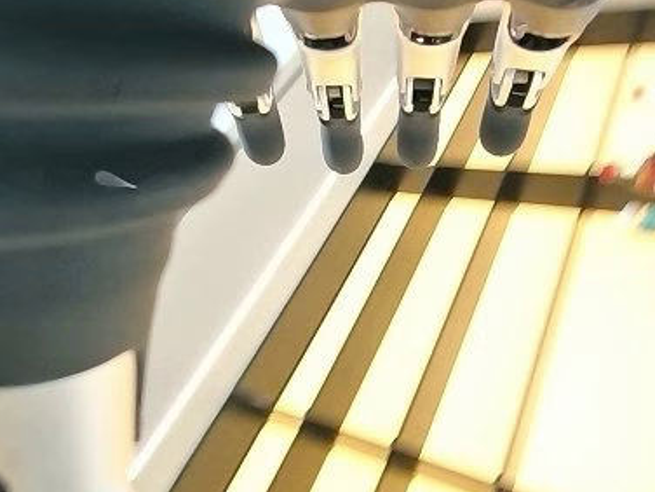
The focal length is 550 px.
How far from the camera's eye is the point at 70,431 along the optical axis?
79 millimetres

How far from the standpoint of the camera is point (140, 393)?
94mm

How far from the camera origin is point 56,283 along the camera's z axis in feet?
0.206

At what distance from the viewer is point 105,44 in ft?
0.185

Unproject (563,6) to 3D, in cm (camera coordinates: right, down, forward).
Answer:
(3.8, -3.8, 9.1)

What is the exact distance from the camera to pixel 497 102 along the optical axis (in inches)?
6.03

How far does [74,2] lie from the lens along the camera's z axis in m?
0.053

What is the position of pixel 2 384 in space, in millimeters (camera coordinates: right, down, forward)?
(-41, 17, 69)

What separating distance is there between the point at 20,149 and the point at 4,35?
11mm

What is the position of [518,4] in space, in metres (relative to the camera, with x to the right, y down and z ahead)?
(0.031, -0.038, 0.091)

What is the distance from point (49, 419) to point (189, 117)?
45mm

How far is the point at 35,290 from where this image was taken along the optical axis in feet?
0.204

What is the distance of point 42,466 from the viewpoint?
79mm

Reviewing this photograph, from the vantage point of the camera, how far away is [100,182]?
0.199 feet
